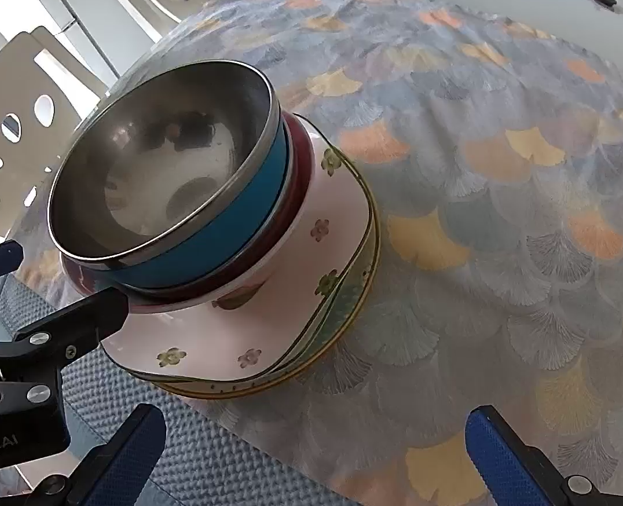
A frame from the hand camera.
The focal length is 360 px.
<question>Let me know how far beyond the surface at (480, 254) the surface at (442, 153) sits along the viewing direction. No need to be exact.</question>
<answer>0.04m.</answer>
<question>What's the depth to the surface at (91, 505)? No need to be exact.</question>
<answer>0.05m.</answer>
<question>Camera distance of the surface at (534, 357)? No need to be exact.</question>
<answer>0.18m.</answer>
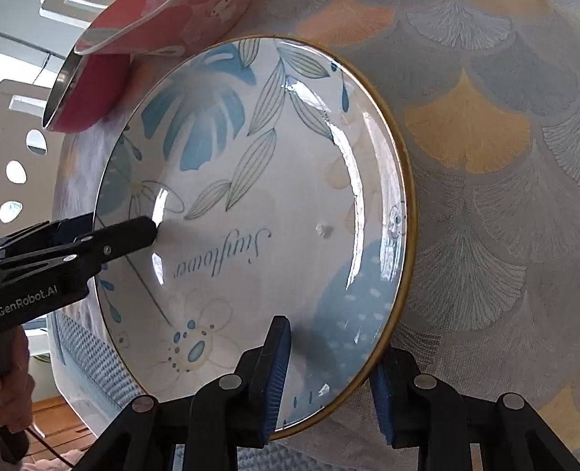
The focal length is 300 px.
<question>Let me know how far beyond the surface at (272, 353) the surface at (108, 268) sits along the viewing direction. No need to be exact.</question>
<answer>0.09m.</answer>
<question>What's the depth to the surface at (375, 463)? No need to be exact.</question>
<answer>0.11m.</answer>
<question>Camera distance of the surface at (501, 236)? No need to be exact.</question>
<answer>0.10m.</answer>
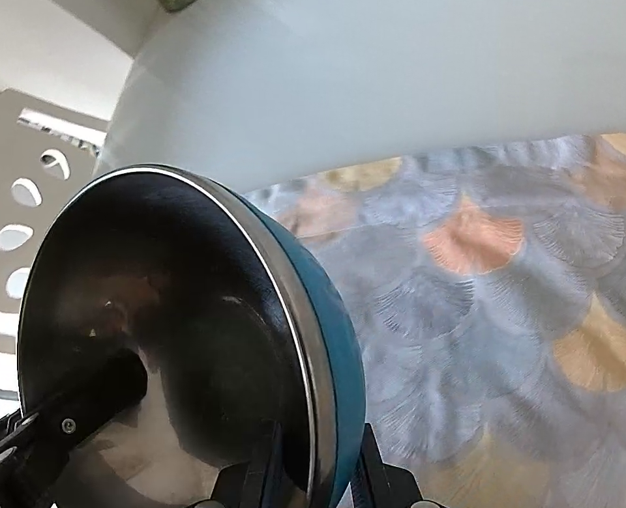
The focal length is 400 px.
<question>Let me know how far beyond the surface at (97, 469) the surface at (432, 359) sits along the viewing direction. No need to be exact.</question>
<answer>0.08m.</answer>
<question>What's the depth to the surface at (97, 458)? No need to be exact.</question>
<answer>0.11m.</answer>
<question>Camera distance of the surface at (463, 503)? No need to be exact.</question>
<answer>0.16m.</answer>
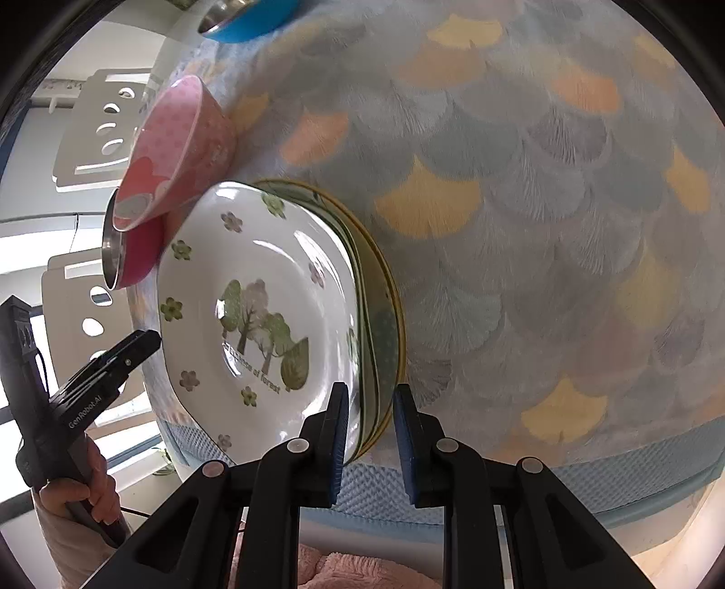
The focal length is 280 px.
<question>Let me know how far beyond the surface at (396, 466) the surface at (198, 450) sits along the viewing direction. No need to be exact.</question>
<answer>0.11m.</answer>
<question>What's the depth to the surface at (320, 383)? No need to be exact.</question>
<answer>0.14m.</answer>
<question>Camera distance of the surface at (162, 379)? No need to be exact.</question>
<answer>0.28m.</answer>
